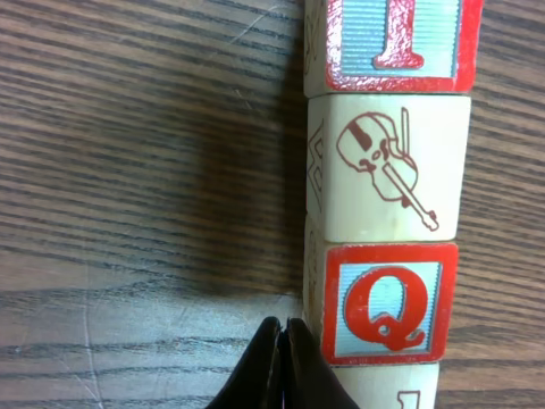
**Question:** Which has the larger depth value, the spot at (70,130) or the spot at (450,357)?
**Answer:** the spot at (450,357)

**Question:** How far is the spot at (147,55) from me, looking through this camera? Roughly is fine.
**Answer:** 96mm

**Question:** camera to the spot at (521,344) distance pls
Roughly is fine.
**Answer:** 122mm

**Question:** how far between the spot at (70,130) and the spot at (9,201)
Roughly is fine.
**Answer:** 27mm

**Question:** How much distance separates the camera from the spot at (253,38)? Roughly is fine.
**Answer:** 96mm

**Question:** Say the depth of the spot at (141,369). Roughly is fine.
**Answer:** 116mm

**Question:** Compute the depth of the spot at (9,201) in camera coordinates. Roughly is fine.
**Answer:** 102mm

